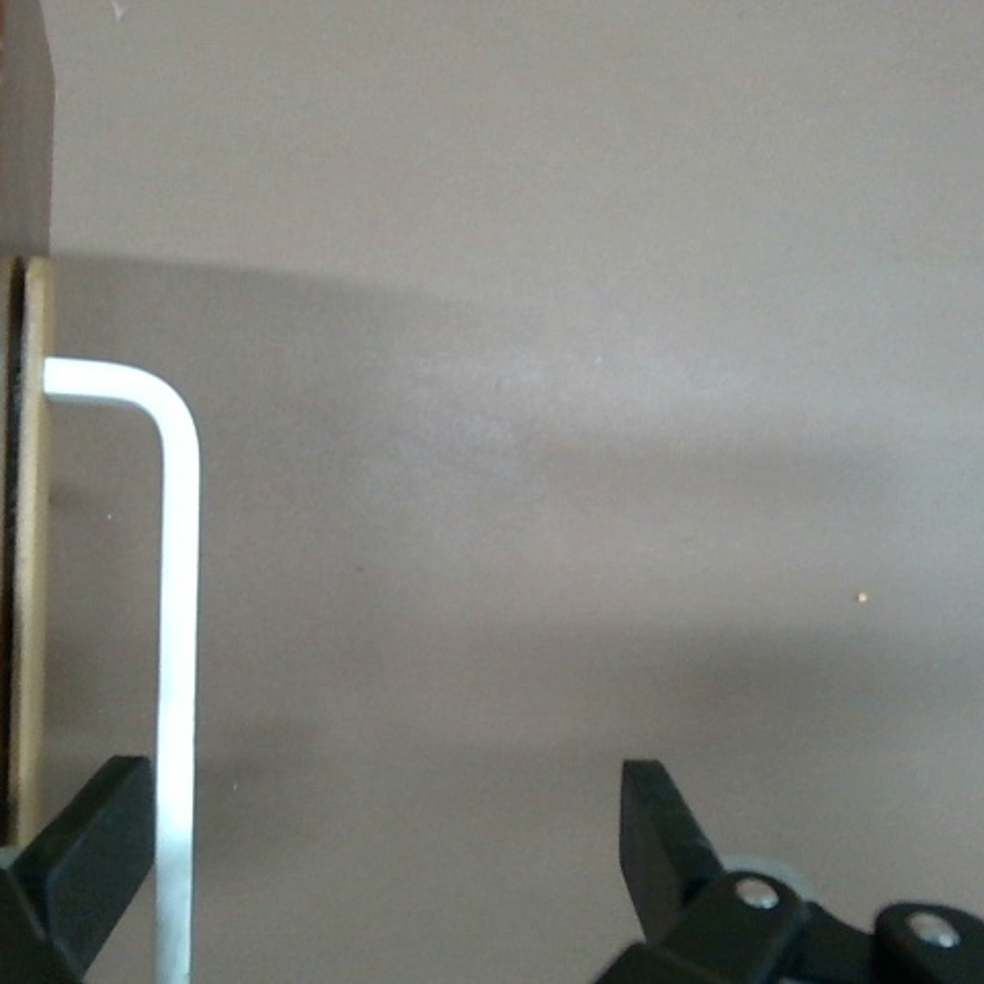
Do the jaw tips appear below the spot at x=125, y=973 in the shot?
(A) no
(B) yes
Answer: (A)
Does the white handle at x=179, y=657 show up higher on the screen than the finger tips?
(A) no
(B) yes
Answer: (B)
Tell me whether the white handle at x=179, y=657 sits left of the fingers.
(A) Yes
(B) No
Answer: (A)
